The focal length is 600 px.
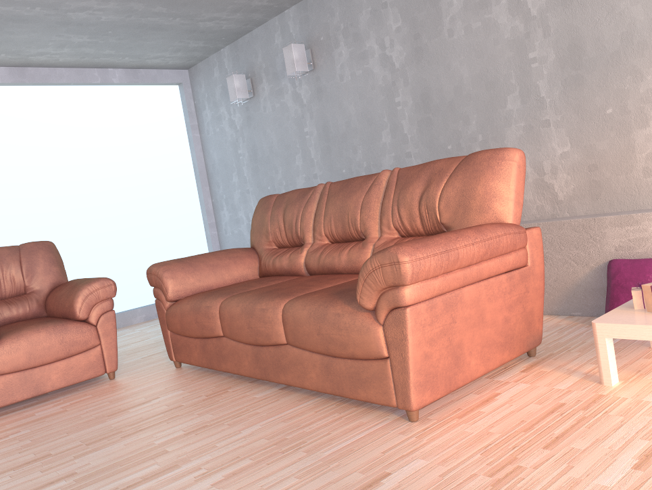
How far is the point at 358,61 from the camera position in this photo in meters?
4.44

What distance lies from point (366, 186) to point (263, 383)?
117cm

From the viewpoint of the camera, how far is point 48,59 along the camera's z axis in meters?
5.18

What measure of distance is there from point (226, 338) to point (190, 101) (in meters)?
3.87

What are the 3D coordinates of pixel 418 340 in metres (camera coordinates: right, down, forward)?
(0.33, 0.34, 2.14)

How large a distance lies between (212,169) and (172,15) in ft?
6.34

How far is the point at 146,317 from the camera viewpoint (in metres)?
5.87

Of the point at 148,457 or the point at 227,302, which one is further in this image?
the point at 227,302

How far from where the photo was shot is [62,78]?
18.0 ft

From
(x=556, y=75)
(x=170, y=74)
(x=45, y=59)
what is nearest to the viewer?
(x=556, y=75)

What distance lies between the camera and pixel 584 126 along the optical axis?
3264 millimetres

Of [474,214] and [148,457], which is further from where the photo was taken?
[474,214]

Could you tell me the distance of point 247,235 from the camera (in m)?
5.99

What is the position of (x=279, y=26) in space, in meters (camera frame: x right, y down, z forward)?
(-0.40, -1.85, 5.06)

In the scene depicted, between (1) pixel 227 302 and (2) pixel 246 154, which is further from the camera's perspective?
(2) pixel 246 154

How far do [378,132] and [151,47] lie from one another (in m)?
2.34

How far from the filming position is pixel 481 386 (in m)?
2.46

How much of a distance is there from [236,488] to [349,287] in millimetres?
1033

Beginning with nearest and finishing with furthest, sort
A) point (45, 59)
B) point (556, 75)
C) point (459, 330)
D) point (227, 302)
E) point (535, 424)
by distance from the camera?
point (535, 424), point (459, 330), point (227, 302), point (556, 75), point (45, 59)

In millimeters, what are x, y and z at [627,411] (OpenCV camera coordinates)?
(996, 548, 1991)

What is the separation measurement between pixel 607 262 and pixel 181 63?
4.55 meters

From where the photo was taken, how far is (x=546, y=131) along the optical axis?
135 inches

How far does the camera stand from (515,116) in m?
3.56
